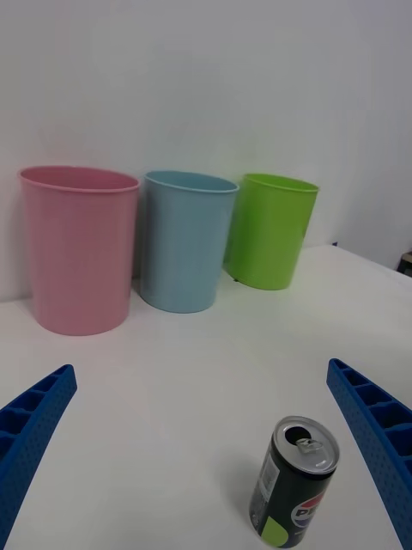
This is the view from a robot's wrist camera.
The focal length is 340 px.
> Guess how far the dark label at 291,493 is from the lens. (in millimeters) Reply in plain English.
The distance between the lens and the dark label at 291,493 is 256mm.
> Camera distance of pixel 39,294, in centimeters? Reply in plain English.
The z-distance from the camera to pixel 39,294 is 49.9cm.
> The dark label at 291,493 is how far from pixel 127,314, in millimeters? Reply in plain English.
The segment joining pixel 127,314 and the dark label at 291,493 has a length of 391mm.
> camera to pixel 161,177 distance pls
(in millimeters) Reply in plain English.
Along the camera's viewing axis, pixel 161,177 is 622mm out.
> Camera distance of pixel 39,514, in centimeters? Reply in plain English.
Pixel 39,514 lies at roughly 28.7cm from the camera.
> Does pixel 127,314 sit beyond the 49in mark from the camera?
No.
